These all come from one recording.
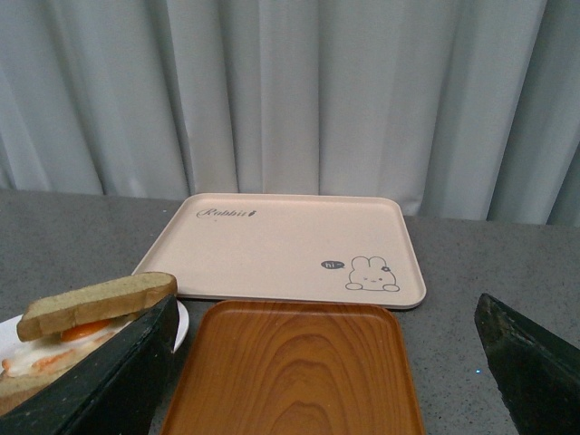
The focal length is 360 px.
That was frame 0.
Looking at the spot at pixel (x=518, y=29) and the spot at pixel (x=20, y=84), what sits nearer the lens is the spot at pixel (x=518, y=29).
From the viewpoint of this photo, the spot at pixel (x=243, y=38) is 54 cm away.
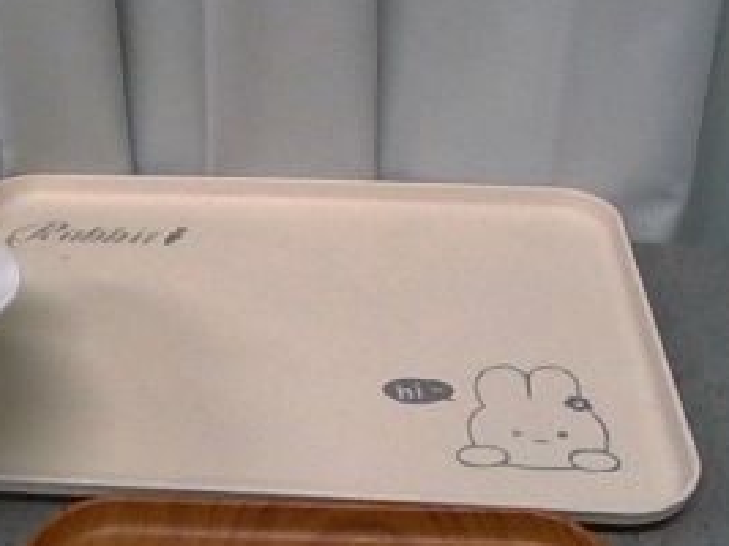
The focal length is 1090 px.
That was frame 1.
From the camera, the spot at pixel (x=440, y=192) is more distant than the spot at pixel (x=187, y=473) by 19 cm.
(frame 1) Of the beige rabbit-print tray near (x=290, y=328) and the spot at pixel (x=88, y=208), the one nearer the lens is the beige rabbit-print tray near (x=290, y=328).
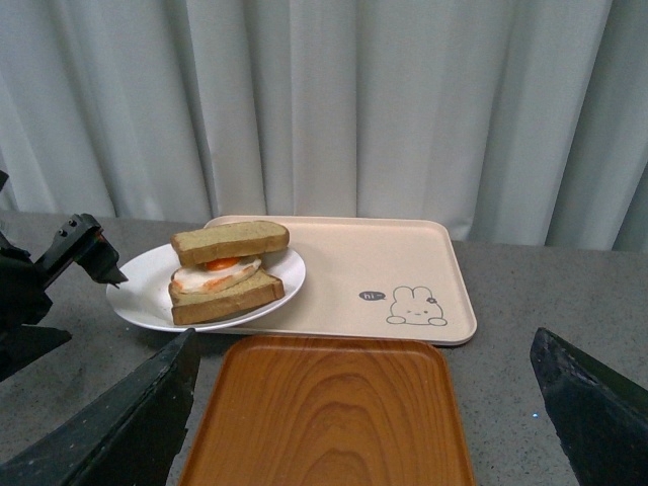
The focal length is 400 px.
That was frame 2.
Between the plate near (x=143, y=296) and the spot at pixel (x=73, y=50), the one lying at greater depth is the spot at pixel (x=73, y=50).
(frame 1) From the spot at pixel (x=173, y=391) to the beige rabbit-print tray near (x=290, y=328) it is 7 cm.
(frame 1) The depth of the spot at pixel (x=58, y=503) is 44 cm.
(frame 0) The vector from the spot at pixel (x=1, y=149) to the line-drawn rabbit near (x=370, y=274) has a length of 74 cm.
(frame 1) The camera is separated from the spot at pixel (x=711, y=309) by 57 cm.
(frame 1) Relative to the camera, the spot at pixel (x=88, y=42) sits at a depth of 60 cm.
